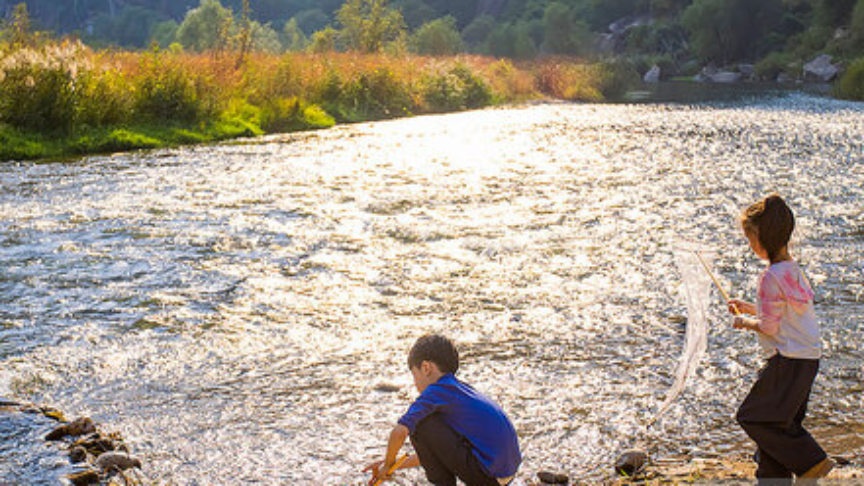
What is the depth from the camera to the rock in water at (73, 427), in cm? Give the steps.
Edges: (44, 439), (95, 423)
True size across the view ≈ 40.1 cm
Apparent size = √((95 − 44)² + (439 − 423)²) = 53 px
Focal length ≈ 890 px
Depth = focal length × true size / apparent size = 890 × 40.1 / 53 = 673.4 cm
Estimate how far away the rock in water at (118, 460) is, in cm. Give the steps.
Edges: (95, 463), (138, 459)
True size across the view ≈ 30.0 cm
Apparent size = √((138 − 95)² + (463 − 459)²) = 43 px
Depth = focal length × true size / apparent size = 890 × 30.0 / 43 = 620.9 cm
